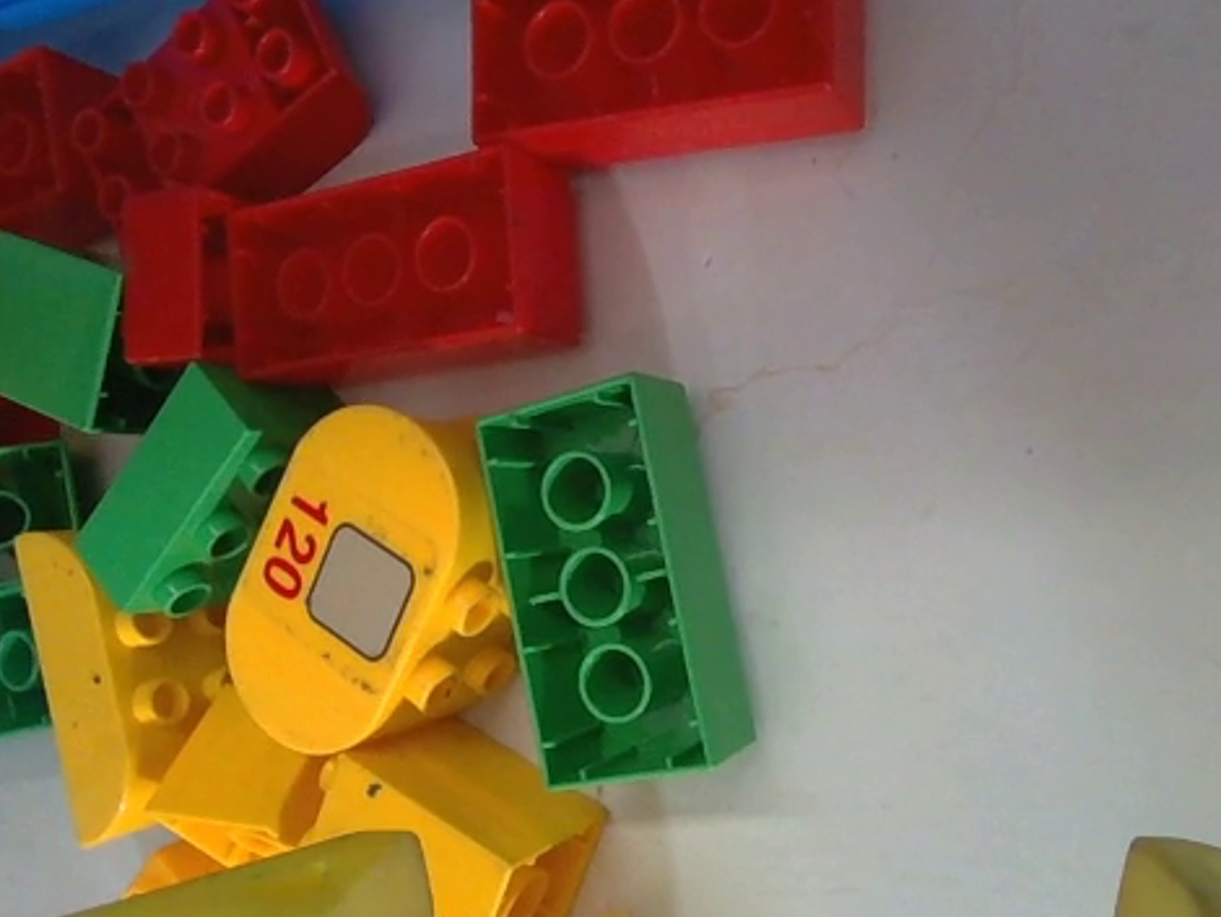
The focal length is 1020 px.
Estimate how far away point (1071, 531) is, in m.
0.160
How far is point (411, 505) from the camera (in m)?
0.167
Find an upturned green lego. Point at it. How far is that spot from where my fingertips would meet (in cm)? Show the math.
Where the fingertips would meet: at (776, 884), depth: about 9.4 cm
Upturned green lego: at (606, 580), depth: about 17.4 cm
Ahead = object depth - fingertip depth = 17.4 - 9.4 = 8.0 cm
Right of the fingertips: about -2.8 cm
Down from the fingertips: about -2.3 cm
Total distance = sqrt(ahead^2 + right^2 + down^2) = sqrt(8.0^2 + (-2.8)^2 + (-2.3)^2) = 8.8 cm
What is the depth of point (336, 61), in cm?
18.9
